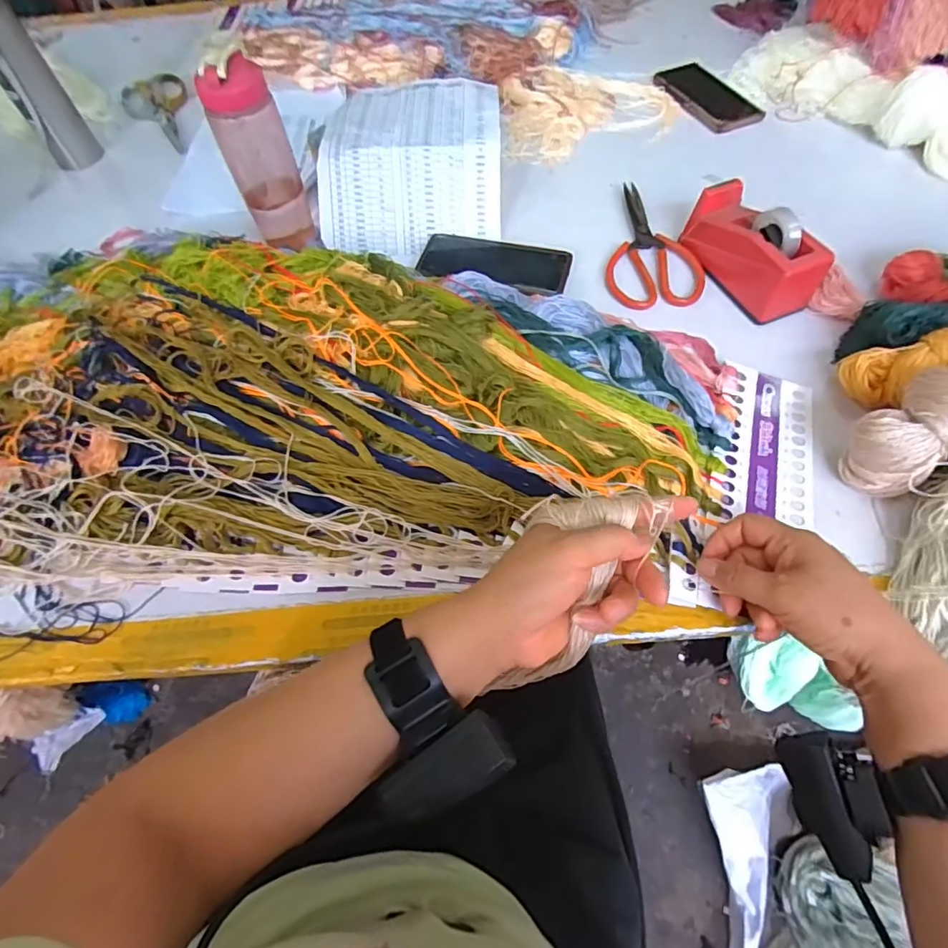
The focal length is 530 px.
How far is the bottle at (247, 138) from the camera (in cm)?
55.8
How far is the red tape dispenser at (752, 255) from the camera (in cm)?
54.4
